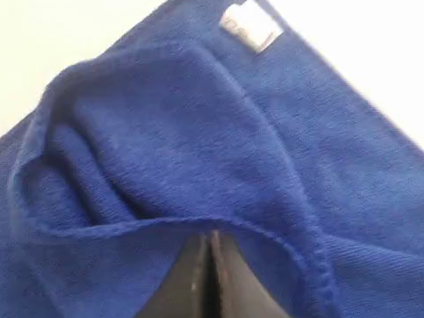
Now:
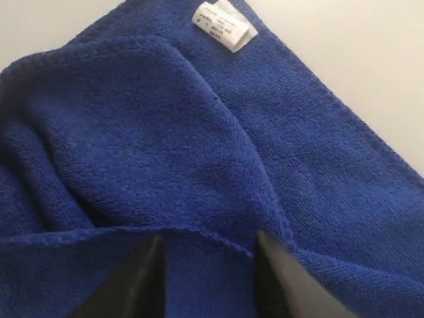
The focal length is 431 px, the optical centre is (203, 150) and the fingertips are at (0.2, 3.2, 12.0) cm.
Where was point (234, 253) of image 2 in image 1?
[264, 239]
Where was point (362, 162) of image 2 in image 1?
[380, 152]
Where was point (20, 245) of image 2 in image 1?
[75, 238]
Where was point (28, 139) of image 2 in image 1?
[75, 142]
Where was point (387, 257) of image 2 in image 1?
[405, 239]
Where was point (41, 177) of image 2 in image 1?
[88, 177]
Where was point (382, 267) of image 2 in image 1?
[400, 248]
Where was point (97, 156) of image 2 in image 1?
[137, 155]
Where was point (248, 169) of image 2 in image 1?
[275, 162]
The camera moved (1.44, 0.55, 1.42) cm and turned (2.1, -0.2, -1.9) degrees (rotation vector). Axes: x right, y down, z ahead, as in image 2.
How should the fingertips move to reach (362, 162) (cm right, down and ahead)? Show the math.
Same point in image 1: (380, 152)
Lens distortion: small
Corrected for the turn = (380, 152) rotated by (-2.1, 0.2, 1.9) degrees = (382, 174)
Disparity in x = 382 − 362 = 20 px
Pixels from centre = 382 − 203 = 179 px
Depth = (focal length × move right − pixels from centre × move ahead) / disparity = (431 × 1.44 − 179 × 1.42) / 20 = (620.64 − 254.18) / 20 = 366.46 / 20 = 18.3 cm
Right of the camera = (x − centre x) × depth / focal length = (362 − 203) × 18.3 / 431 = 6.8 cm
Down from the camera = (y − centre y) × depth / focal length = (162 − 150) × 18.3 / 431 = 0.5 cm
From the fingertips = (right, down, depth) − fingertips = (6.8, 0.5, 18.3) − (0.2, 3.2, 12.0) = (6.6, -2.7, 6.3) cm
Between the fingers? no
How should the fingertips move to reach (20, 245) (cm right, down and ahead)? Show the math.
Same point in image 1: (75, 238)
Lens distortion: small
Corrected for the turn = (75, 238) rotated by (-2.1, 0.2, 1.9) degrees = (72, 250)
Disparity in x = 72 − 20 = 52 px
Pixels from centre = 72 − 203 = -131 px
Depth = (focal length × move right − pixels from centre × move ahead) / disparity = (431 × 1.44 − (-131) × 1.42) / 52 = (620.64 − (-186.02)) / 52 = 806.66 / 52 = 15.5 cm
Right of the camera = (x − centre x) × depth / focal length = (20 − 203) × 15.5 / 431 = -6.6 cm
Down from the camera = (y − centre y) × depth / focal length = (245 − 150) × 15.5 / 431 = 3.4 cm
From the fingertips = (right, down, depth) − fingertips = (-6.6, 3.4, 15.5) − (0.2, 3.2, 12.0) = (-6.8, 0.2, 3.5) cm
Between the fingers? no
